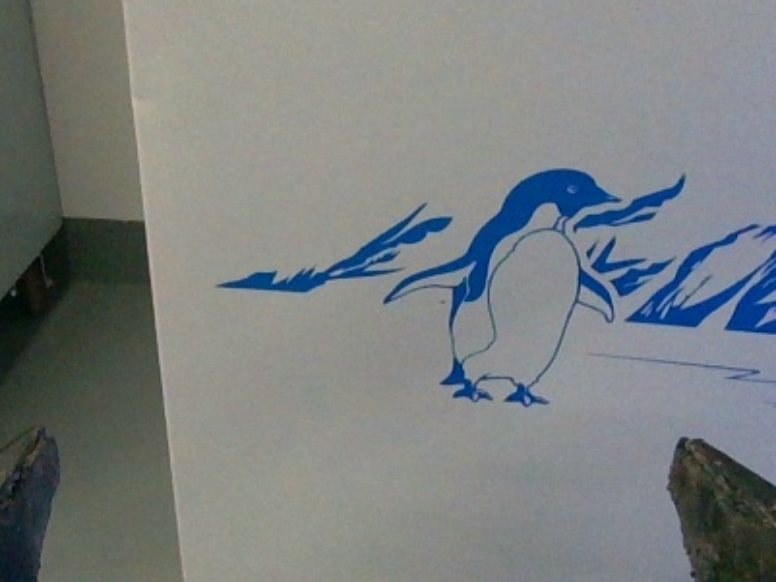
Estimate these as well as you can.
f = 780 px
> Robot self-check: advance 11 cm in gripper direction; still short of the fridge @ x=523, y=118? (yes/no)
yes
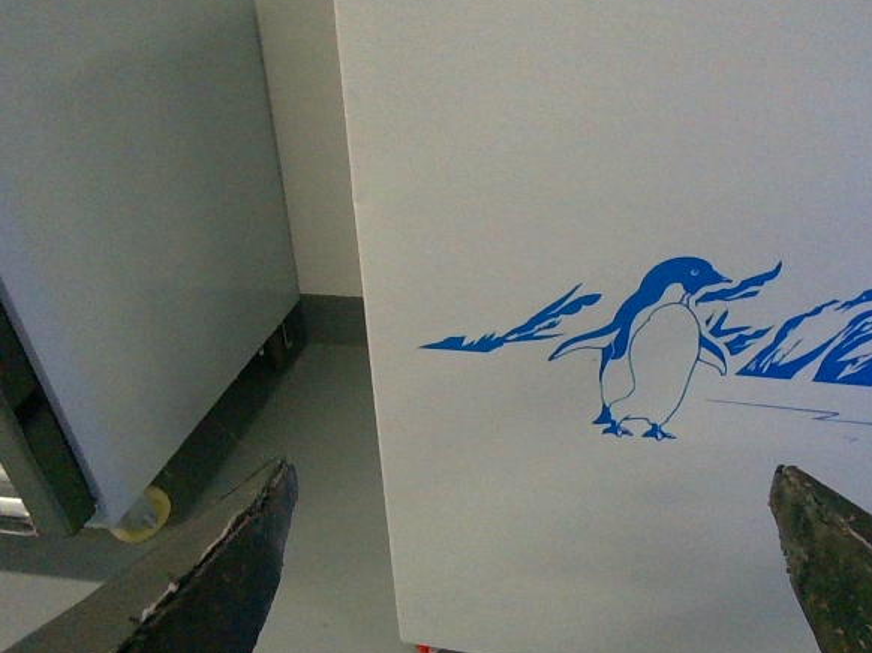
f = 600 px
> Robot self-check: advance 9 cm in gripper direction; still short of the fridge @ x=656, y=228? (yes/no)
yes
